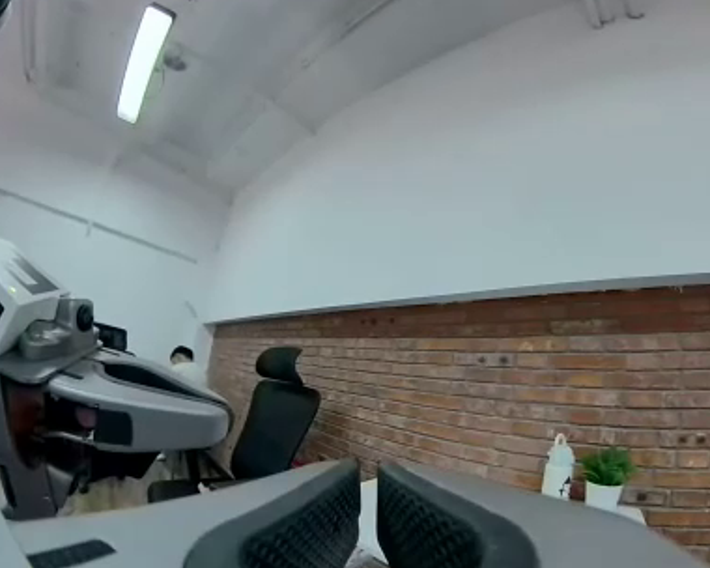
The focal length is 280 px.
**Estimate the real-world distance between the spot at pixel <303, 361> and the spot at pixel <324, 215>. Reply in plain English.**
I'd say 1.00 metres.

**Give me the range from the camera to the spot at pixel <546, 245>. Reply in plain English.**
I'd estimate 0.86 metres.

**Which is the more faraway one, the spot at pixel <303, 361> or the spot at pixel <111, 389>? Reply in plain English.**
The spot at pixel <303, 361> sits farther back.

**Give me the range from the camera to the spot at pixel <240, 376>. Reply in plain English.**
Roughly 2.39 metres from the viewpoint.

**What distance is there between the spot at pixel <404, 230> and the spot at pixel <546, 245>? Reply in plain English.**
approx 0.66 metres

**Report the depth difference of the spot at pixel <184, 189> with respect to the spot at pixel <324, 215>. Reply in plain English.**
Close to 1.42 metres.

